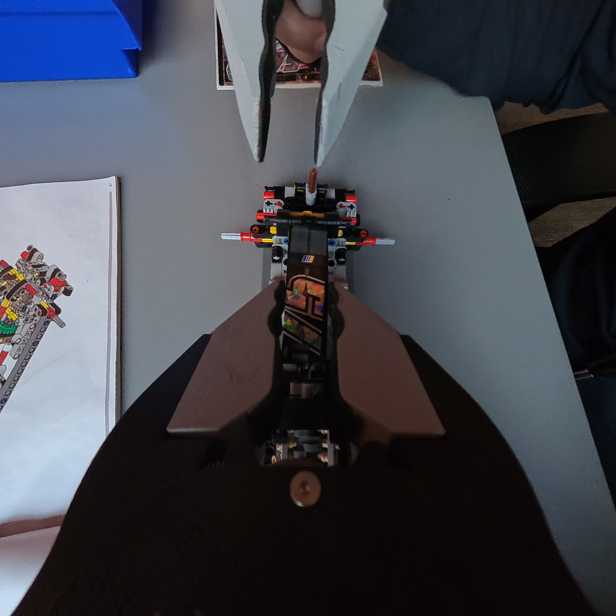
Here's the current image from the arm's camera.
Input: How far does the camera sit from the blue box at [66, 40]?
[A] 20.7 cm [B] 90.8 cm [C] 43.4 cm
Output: A
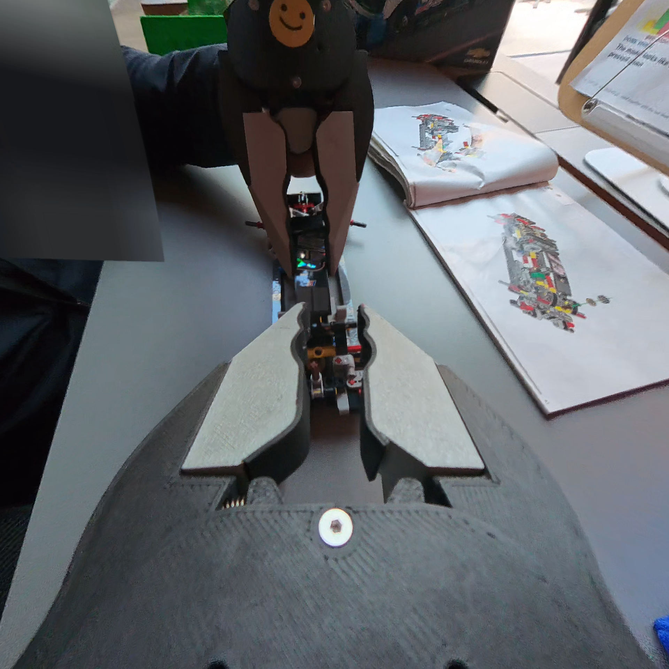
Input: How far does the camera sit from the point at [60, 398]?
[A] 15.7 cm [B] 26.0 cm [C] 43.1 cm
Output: B
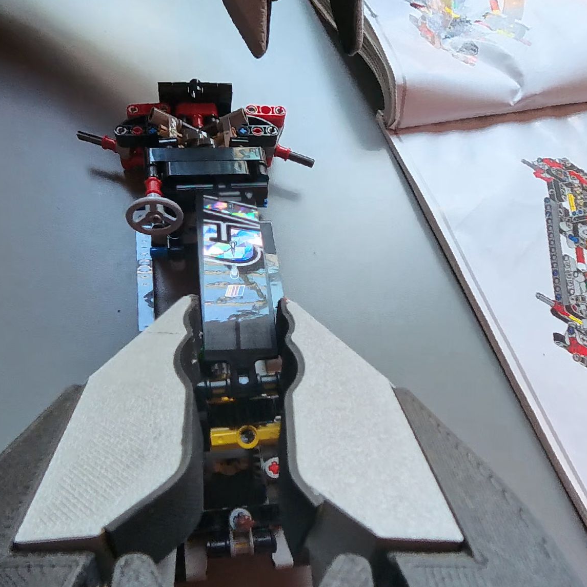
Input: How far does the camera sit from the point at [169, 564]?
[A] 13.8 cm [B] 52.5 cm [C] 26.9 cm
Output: A
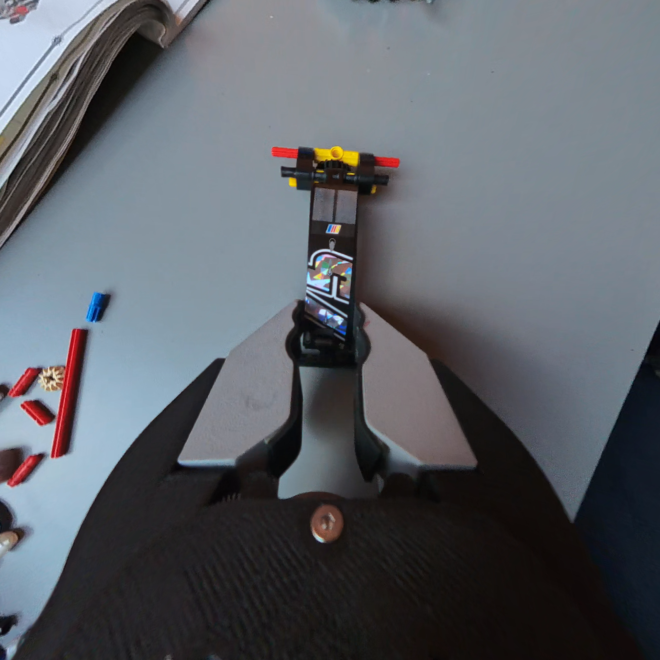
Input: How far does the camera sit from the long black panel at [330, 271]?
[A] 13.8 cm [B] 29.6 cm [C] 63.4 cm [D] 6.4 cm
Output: A
